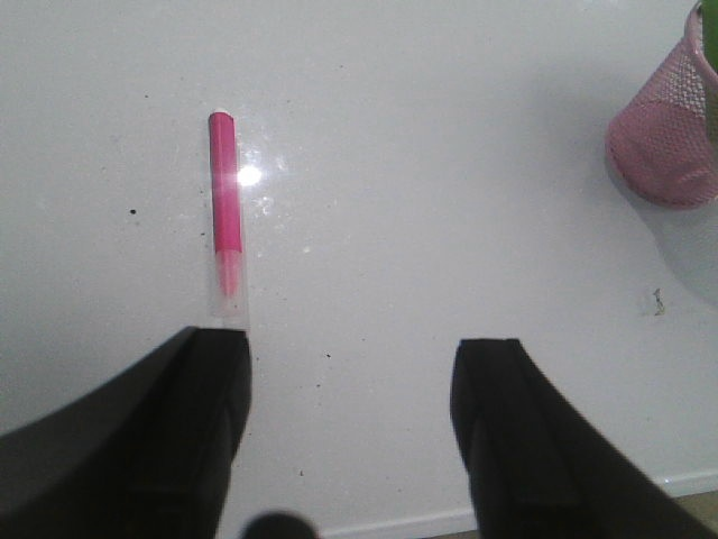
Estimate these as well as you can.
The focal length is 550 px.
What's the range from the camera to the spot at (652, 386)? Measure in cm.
30.5 centimeters
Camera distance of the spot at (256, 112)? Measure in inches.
14.2 inches
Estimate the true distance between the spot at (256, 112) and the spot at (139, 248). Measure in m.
0.115 meters
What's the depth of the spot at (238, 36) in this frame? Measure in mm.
387 millimeters
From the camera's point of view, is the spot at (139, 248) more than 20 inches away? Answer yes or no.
no
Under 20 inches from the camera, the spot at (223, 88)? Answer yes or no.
yes
